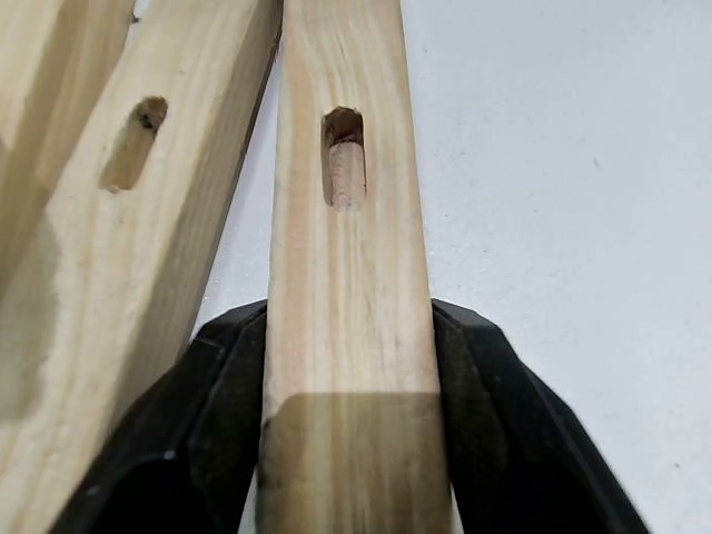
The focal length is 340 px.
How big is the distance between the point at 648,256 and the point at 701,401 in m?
0.04

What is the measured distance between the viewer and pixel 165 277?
0.08 meters

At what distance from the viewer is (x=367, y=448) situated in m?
0.07

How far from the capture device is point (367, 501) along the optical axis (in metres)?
0.07

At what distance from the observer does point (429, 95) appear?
12.2cm

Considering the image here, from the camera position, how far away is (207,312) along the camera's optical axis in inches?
3.96

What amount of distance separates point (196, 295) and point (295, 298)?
0.113ft

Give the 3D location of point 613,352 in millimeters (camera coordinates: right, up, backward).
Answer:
(74, -19, -96)

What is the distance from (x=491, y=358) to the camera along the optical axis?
0.07 meters

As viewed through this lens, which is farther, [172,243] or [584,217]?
[584,217]

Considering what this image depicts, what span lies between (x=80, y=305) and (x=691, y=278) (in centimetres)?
16.5

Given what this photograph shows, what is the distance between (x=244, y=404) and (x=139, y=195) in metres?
0.06

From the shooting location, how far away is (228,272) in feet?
0.34

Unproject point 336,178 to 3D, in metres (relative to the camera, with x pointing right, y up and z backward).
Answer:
(-0.005, 0.032, -0.101)

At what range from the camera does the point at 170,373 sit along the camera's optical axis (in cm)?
6.2

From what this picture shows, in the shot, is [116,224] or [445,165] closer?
[116,224]

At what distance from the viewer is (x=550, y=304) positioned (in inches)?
3.89

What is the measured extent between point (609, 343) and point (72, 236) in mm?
144

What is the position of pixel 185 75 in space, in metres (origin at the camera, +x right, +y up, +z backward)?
(-0.049, 0.061, -0.098)

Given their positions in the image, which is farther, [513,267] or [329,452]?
[513,267]

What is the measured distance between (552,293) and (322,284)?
0.225 ft
